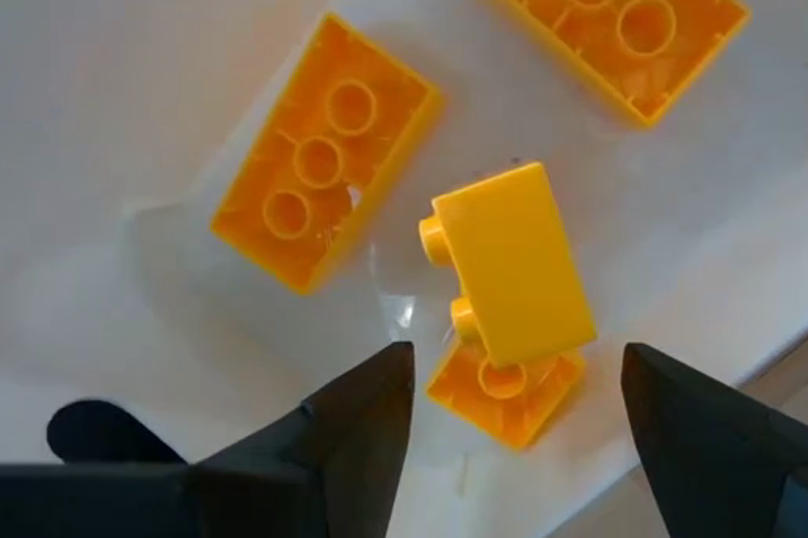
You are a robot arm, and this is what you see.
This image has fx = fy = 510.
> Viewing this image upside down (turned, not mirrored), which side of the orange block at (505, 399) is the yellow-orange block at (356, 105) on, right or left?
right
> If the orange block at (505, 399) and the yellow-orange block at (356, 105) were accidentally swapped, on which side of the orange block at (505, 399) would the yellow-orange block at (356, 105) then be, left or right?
right
